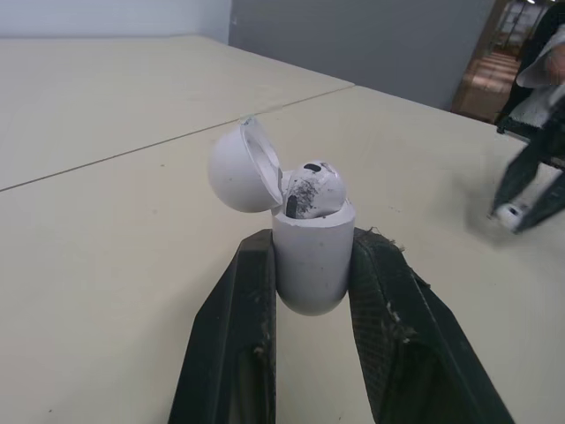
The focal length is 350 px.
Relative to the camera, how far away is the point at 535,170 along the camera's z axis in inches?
9.10

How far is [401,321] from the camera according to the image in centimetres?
6.1

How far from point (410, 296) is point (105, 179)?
232 mm

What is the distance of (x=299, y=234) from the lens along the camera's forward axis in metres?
0.075

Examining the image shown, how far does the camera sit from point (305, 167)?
0.081 meters

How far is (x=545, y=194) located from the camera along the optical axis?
208mm

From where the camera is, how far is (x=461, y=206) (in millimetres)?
296

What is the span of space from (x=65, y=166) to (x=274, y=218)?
227 millimetres

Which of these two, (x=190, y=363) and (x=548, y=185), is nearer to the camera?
(x=190, y=363)

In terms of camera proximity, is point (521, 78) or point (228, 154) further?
point (521, 78)

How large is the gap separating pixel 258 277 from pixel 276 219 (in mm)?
15

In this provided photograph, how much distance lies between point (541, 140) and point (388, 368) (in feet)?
0.801

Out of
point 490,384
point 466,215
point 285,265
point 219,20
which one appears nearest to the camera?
point 490,384

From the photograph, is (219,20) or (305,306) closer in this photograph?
(305,306)

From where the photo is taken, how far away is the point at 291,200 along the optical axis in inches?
3.08

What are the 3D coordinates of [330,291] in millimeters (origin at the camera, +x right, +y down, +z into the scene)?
(11, 19, 81)

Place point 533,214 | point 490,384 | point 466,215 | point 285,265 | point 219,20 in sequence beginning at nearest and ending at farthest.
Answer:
point 490,384 < point 285,265 < point 533,214 < point 466,215 < point 219,20

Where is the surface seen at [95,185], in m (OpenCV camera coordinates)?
(-0.126, -0.018, 0.233)

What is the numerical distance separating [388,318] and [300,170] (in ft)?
0.124

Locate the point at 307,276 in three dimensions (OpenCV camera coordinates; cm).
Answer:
(0.5, 1.4, 7.9)

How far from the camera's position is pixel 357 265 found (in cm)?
7.8

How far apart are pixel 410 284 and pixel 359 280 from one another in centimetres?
1.2

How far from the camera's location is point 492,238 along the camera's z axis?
26.2 cm
